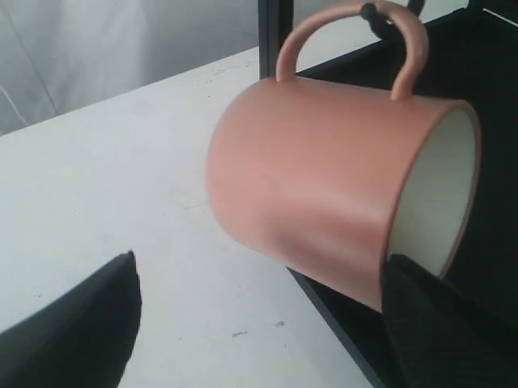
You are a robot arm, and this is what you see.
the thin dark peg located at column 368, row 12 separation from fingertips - 100 millimetres
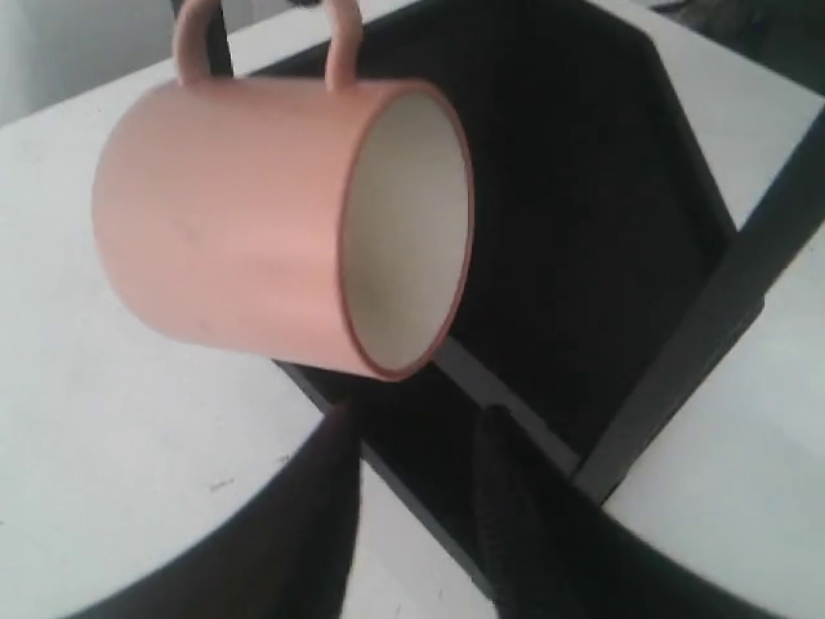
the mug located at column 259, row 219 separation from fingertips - 73 millimetres
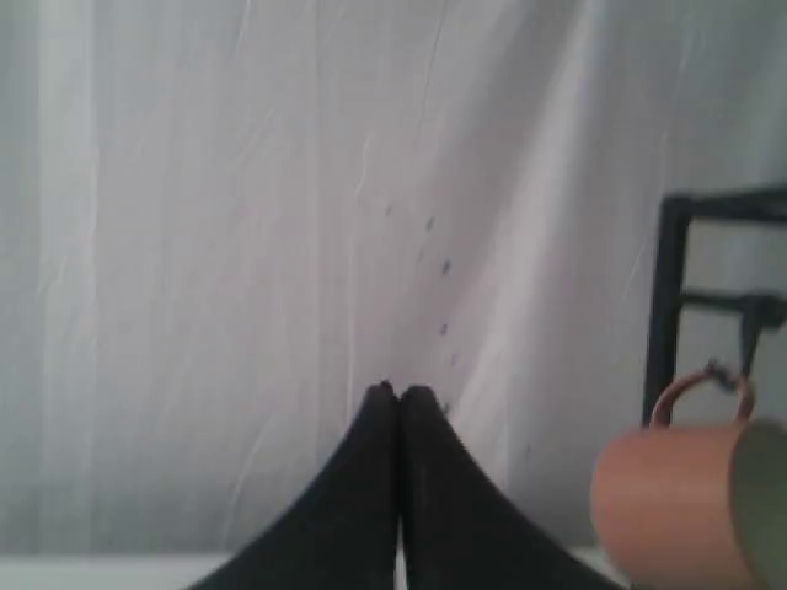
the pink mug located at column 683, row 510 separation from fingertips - 258 millimetres
